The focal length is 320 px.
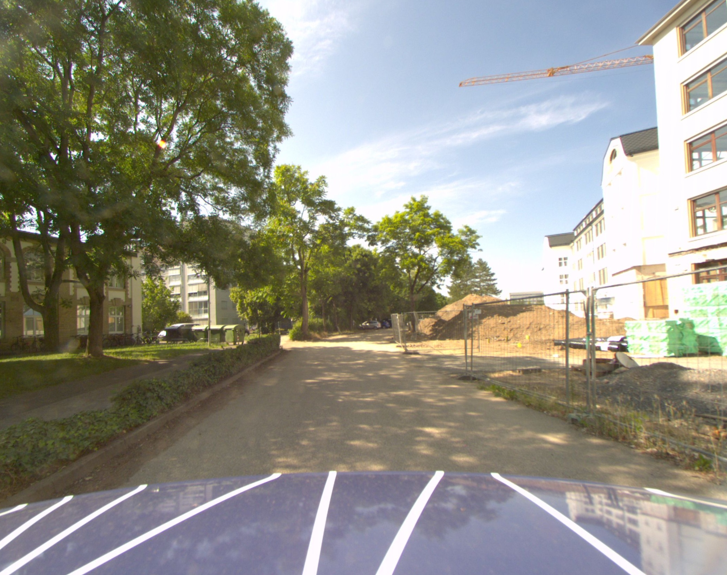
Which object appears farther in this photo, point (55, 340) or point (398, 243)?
point (398, 243)

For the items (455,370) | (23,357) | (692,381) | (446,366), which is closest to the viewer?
(692,381)

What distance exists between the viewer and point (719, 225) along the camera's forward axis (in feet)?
81.0

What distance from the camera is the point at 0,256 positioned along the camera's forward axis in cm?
1766

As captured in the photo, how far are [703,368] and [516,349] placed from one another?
6.56 metres

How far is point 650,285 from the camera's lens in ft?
111

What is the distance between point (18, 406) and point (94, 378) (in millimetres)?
3064

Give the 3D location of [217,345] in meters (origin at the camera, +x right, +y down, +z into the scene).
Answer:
(-9.60, 3.74, 19.61)

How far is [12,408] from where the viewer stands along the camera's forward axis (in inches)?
213

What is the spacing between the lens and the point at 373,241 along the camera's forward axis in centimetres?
2806

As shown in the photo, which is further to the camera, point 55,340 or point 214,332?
point 214,332

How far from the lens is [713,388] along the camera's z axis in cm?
592

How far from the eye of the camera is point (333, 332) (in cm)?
3455

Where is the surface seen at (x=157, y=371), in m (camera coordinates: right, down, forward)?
(-6.75, 2.72, 9.56)

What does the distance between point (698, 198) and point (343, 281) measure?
24.7 metres

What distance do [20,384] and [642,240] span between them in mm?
45433

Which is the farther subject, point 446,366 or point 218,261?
point 446,366

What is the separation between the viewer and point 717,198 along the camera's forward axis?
72.6 ft

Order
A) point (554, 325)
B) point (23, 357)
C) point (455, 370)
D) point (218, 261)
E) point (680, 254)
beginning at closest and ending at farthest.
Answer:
point (218, 261), point (455, 370), point (23, 357), point (554, 325), point (680, 254)

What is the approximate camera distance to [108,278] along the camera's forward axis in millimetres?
6411

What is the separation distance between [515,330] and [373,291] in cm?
2032

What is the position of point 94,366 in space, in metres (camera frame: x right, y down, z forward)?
(-9.51, 2.77, 10.08)

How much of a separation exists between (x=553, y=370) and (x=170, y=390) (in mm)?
11119
